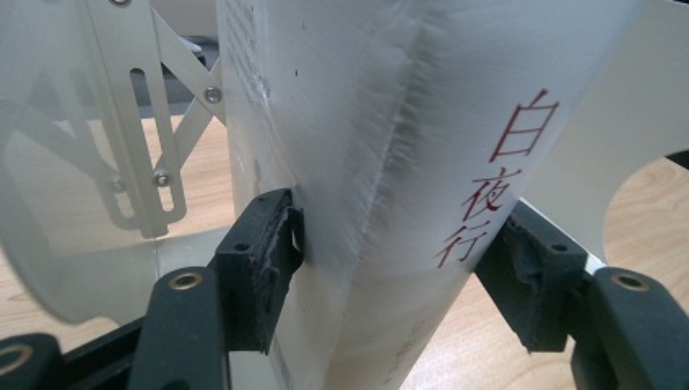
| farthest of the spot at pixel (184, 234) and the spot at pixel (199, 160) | spot at pixel (199, 160) |
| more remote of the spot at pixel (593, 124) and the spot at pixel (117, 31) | spot at pixel (593, 124) |
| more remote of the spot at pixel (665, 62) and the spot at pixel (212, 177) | spot at pixel (212, 177) |
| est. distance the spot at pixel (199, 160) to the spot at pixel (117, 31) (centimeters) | 16.1 |
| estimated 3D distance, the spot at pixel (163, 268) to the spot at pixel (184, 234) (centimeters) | 3.1 |
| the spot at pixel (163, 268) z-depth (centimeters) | 22.0 |
